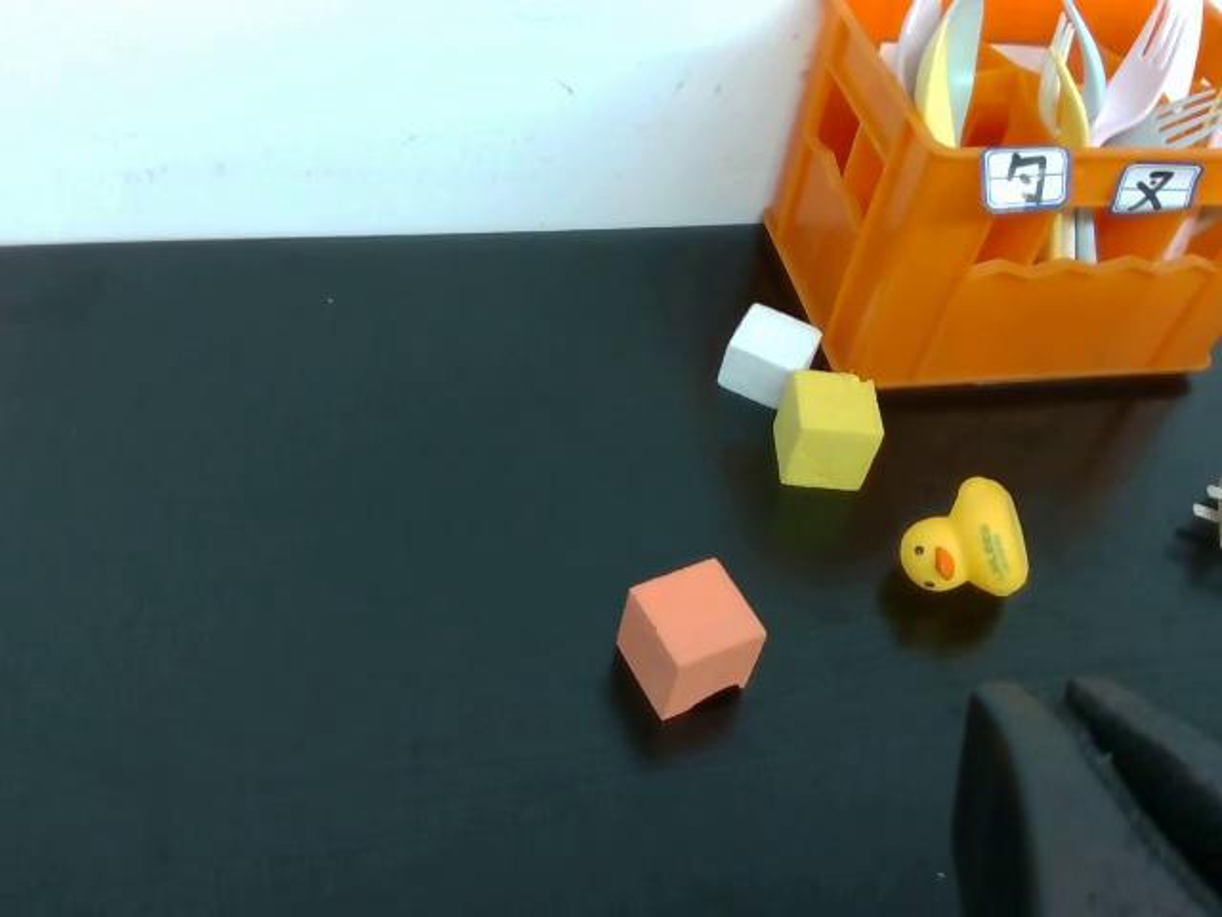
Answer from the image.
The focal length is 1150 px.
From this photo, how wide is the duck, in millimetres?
47mm
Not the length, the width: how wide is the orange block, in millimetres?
51mm
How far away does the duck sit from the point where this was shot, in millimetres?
476mm
